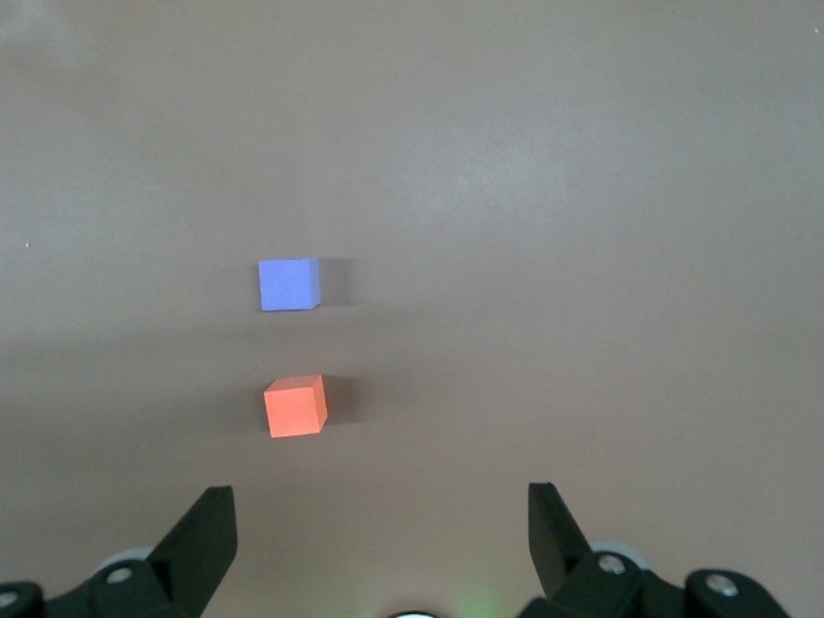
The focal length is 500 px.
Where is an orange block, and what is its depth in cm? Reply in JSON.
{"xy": [296, 399], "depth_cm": 61.9}
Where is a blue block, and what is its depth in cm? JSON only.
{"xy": [290, 282], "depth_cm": 59.3}
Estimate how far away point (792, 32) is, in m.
0.602
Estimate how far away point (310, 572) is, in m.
0.726
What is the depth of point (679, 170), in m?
0.630
